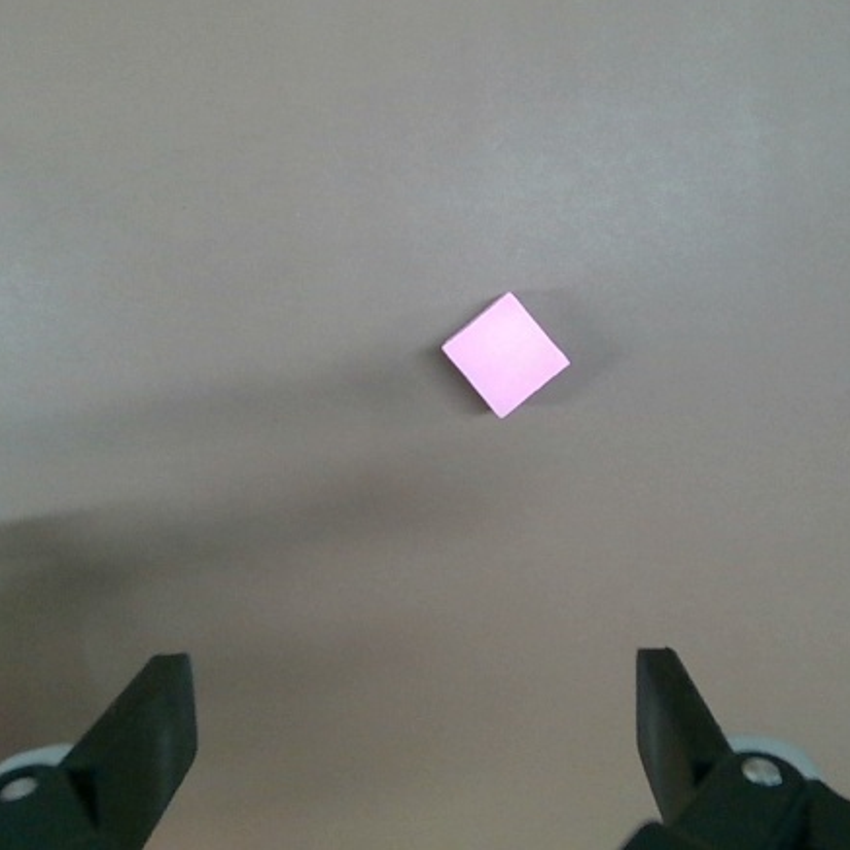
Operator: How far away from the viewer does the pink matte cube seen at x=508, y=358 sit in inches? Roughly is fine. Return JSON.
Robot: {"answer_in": 20}
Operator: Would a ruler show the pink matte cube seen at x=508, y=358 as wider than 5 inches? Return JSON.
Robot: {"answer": false}
